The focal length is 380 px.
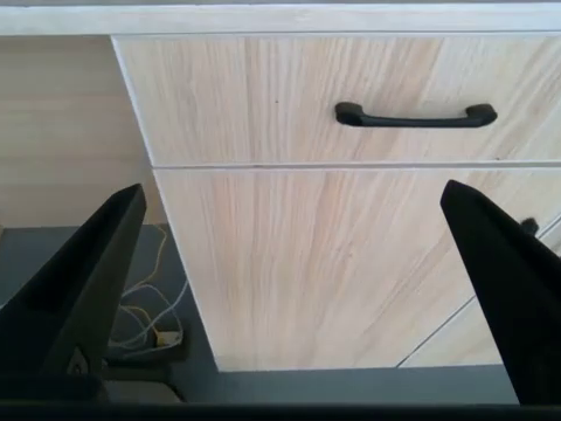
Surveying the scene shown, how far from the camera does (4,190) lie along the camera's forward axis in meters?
1.13

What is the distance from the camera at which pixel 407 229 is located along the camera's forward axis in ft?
1.55

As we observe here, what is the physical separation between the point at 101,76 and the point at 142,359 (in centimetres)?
77.3

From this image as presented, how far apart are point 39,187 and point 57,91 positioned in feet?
1.29

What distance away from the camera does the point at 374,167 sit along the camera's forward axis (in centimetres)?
36.7

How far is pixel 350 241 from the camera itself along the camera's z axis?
1.583ft

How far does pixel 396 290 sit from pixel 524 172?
0.30 m

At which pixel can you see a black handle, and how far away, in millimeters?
[417,122], 301 millimeters

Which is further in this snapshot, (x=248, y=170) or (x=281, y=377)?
(x=281, y=377)

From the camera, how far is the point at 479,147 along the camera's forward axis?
14.06 inches

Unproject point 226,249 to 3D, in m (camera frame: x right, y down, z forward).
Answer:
(-0.068, 0.049, 0.471)

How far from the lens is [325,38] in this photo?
253 millimetres

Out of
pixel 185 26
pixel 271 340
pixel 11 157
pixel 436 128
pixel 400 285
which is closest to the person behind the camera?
pixel 185 26

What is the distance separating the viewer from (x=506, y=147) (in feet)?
1.19

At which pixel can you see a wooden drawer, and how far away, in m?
[365, 105], 0.302 m

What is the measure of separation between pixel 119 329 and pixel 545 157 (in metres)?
1.12

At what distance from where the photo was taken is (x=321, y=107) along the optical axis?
297 millimetres

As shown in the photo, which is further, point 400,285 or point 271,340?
point 271,340

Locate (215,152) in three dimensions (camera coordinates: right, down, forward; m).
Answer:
(-0.056, -0.050, 0.327)
